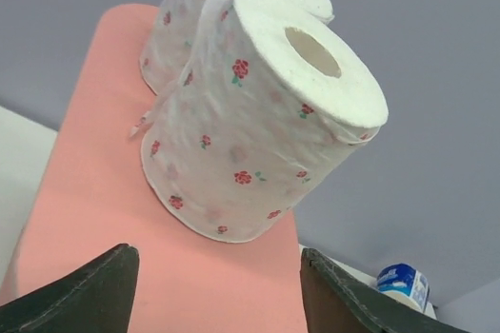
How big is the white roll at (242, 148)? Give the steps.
Real size ≈ 14.7 cm
Edge pixels: (186, 225), (330, 29)
Size in pixels = sqrt((330 - 186)^2 + (225 - 29)^2) = 243 px
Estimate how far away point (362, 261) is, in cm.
95.2
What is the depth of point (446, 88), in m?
0.633
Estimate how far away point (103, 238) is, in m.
0.218
